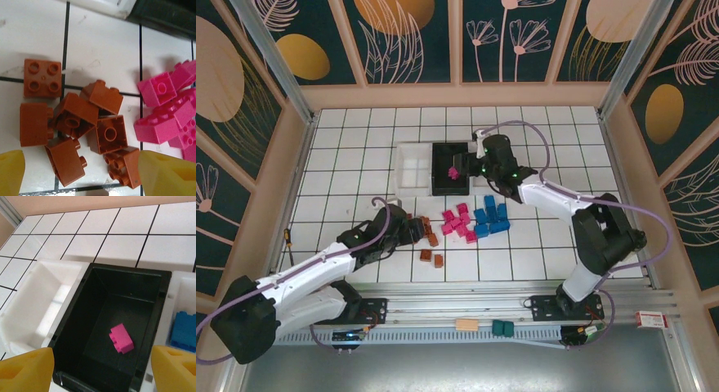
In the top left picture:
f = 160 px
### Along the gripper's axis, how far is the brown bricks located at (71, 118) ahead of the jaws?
Still 45 mm.

